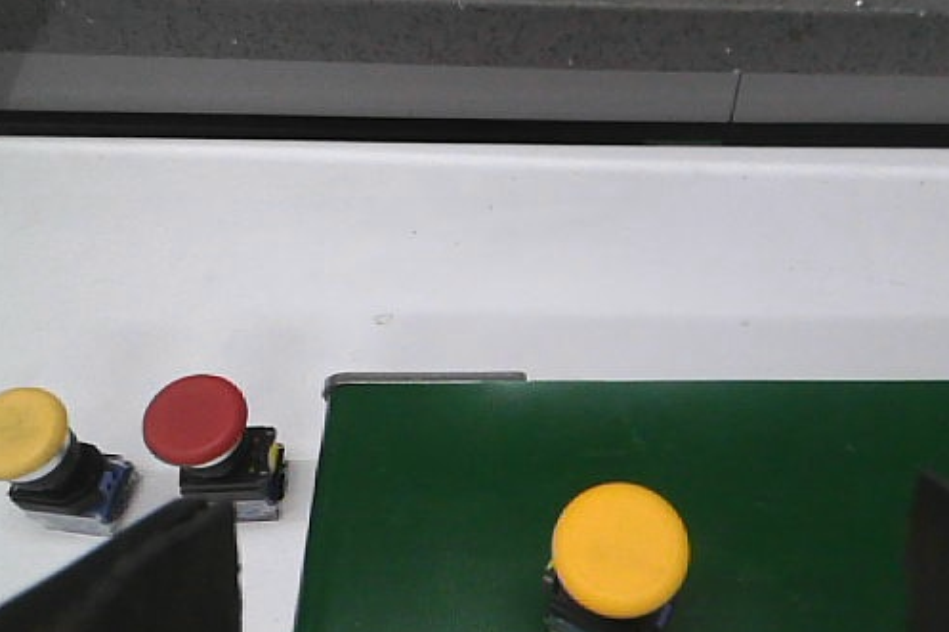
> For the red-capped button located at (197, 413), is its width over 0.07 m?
No
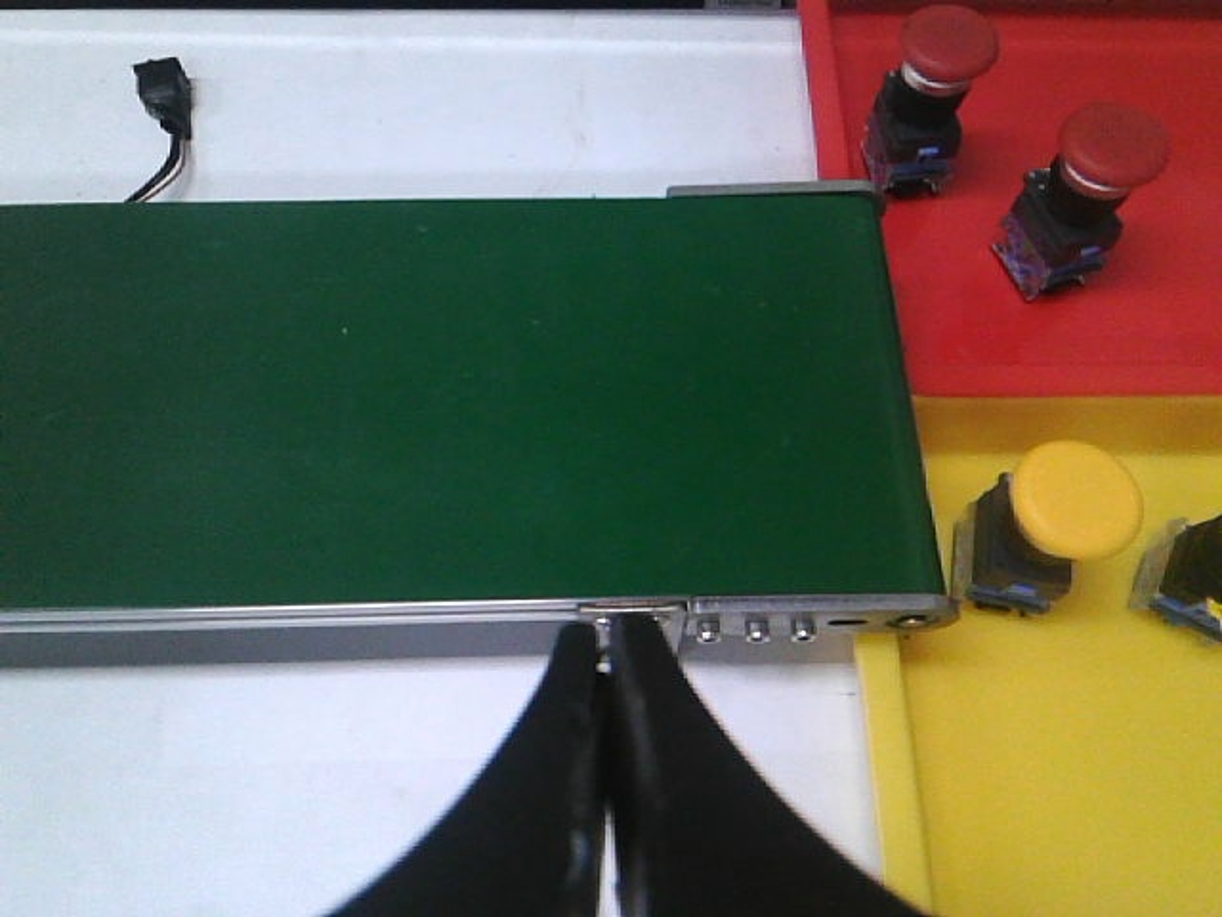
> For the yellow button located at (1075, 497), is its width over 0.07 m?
No
